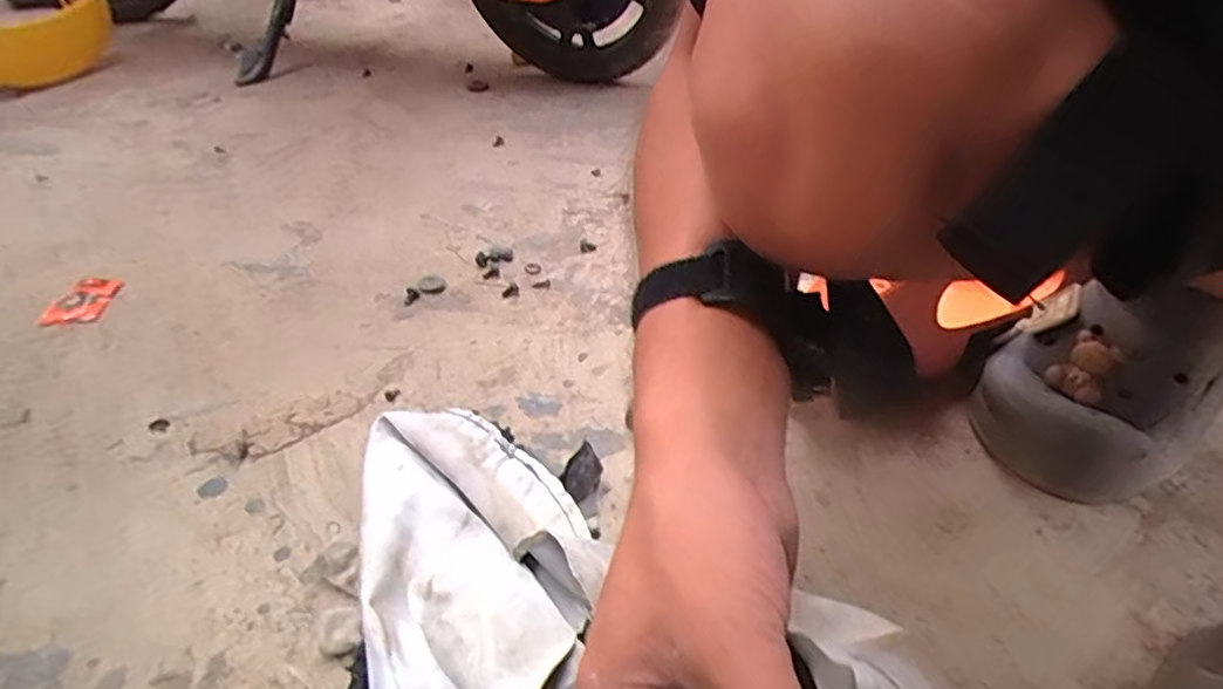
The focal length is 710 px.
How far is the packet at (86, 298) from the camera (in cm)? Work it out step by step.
Endpoints: (38, 324), (124, 283)
True span ≈ 8.4 cm
Span in the image = √((124 - 38)² + (324 - 283)²) = 95 px
Depth = focal length × true span / span in the image = 710 × 8.4 / 95 = 62.8 cm
